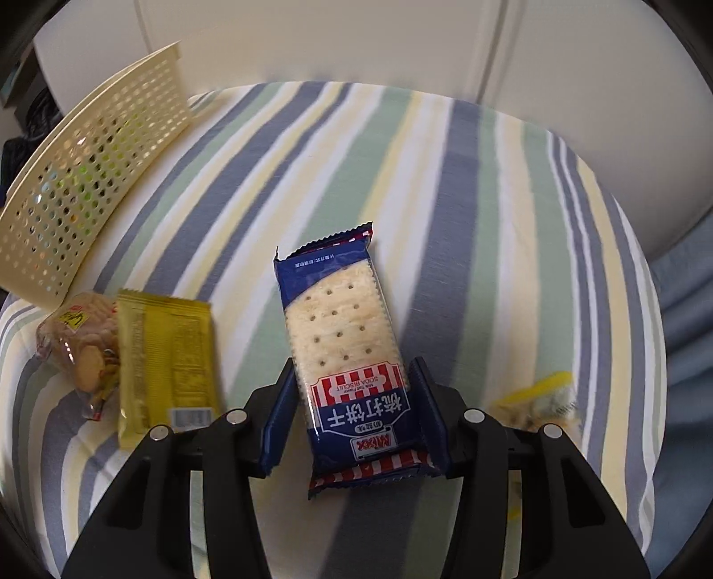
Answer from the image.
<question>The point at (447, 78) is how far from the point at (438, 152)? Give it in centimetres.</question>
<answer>11.9 cm</answer>
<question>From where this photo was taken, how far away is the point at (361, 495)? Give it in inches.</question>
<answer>4.0 in</answer>
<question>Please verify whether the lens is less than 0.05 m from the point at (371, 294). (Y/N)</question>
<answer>N</answer>
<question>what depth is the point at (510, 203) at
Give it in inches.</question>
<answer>6.8 in</answer>
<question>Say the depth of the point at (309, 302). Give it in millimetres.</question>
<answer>124 mm</answer>
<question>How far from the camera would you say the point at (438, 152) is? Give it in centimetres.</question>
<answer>19.2 cm</answer>
